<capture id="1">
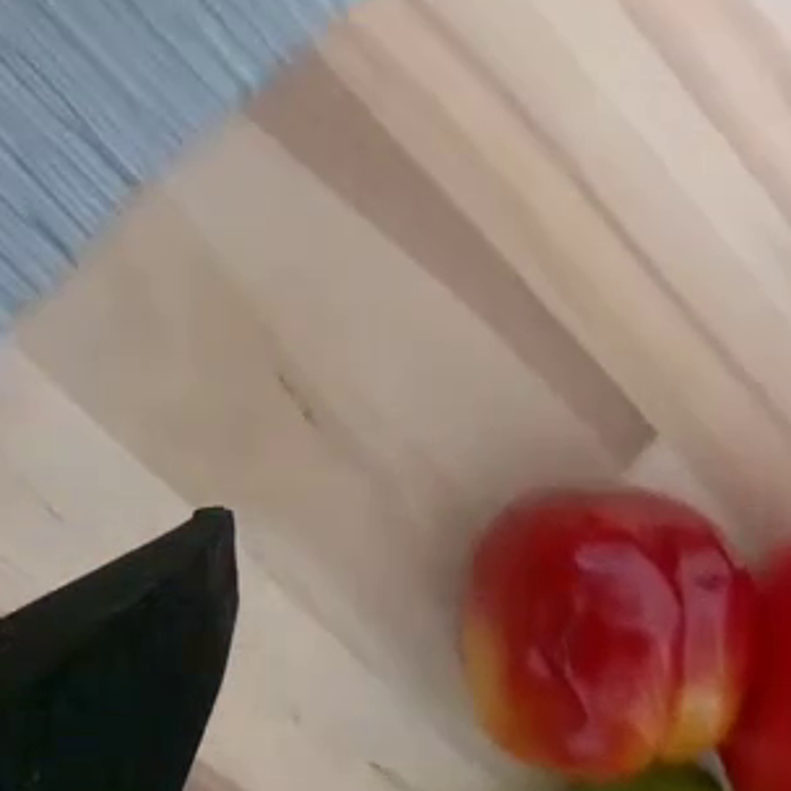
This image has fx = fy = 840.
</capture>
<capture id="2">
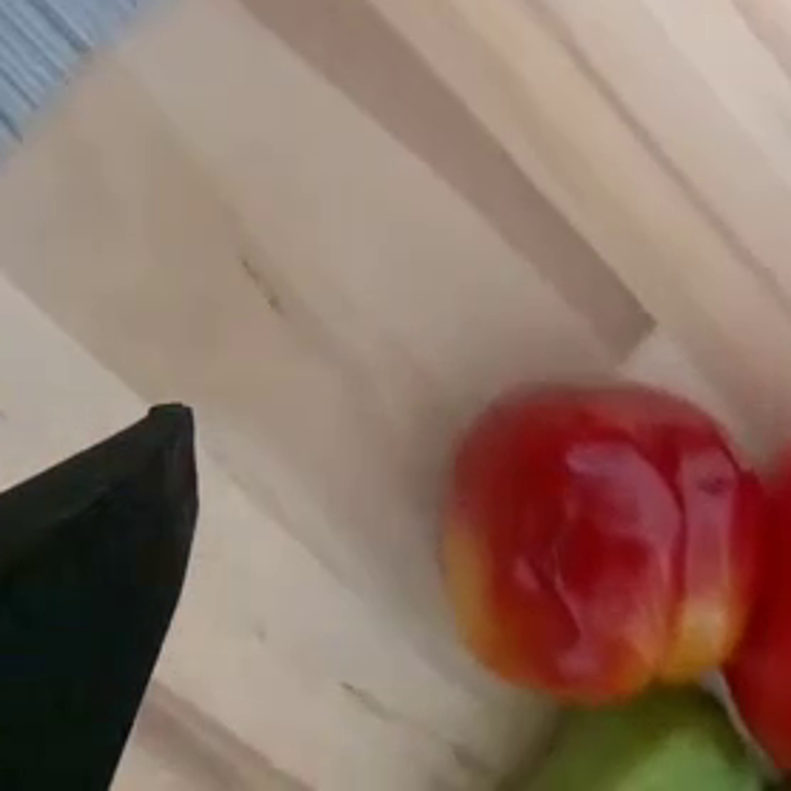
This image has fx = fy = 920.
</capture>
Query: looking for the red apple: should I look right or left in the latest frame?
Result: right
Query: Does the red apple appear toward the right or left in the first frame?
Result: right
